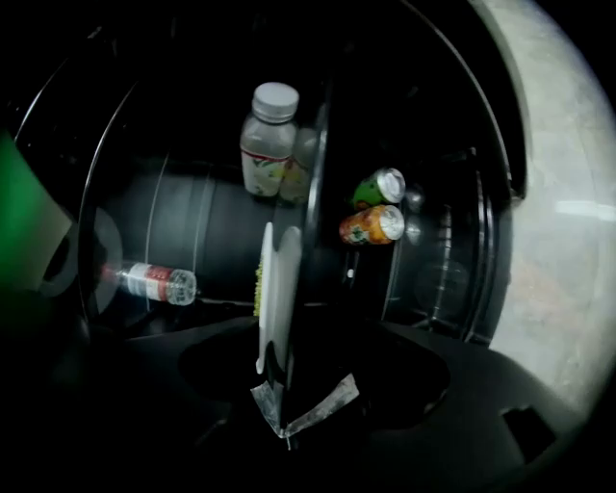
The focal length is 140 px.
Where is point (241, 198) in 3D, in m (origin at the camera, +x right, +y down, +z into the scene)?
(-0.136, -0.098, 0.268)

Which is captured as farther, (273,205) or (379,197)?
(273,205)

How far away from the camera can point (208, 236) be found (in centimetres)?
25.2

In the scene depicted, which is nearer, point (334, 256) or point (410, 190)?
point (410, 190)

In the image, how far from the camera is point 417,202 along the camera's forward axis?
0.725 feet

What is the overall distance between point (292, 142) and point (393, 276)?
0.817ft

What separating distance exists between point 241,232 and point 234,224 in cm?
2.0

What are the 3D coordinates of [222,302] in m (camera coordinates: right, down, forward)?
(-0.177, 0.114, 0.264)

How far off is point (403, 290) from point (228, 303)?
13.40 inches

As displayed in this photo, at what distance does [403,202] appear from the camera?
0.218 metres

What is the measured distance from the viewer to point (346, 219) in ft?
0.909

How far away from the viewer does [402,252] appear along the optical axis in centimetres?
22.2

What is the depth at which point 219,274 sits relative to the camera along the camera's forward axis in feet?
0.860

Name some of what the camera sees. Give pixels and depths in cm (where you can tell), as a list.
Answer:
- orange can [371,224]: 20.8 cm
- plate [275,289]
- white-capped bottle [269,144]: 13.3 cm
- green can [378,188]: 20.0 cm

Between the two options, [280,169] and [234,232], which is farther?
[234,232]

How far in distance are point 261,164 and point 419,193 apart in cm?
26.6

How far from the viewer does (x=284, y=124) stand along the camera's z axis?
4.62 inches

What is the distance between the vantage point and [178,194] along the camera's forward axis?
0.224 metres
